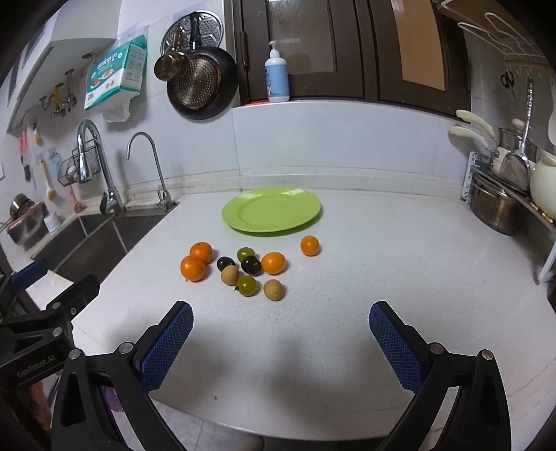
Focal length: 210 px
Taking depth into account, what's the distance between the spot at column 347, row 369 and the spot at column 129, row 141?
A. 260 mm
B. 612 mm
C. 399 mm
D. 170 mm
B.

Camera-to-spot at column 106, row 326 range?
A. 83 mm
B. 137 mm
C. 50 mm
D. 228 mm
D.

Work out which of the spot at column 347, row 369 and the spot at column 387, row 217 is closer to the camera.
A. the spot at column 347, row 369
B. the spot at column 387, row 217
A.

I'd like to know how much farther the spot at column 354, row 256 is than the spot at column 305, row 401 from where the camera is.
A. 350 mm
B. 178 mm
B.

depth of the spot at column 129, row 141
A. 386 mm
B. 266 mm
A.

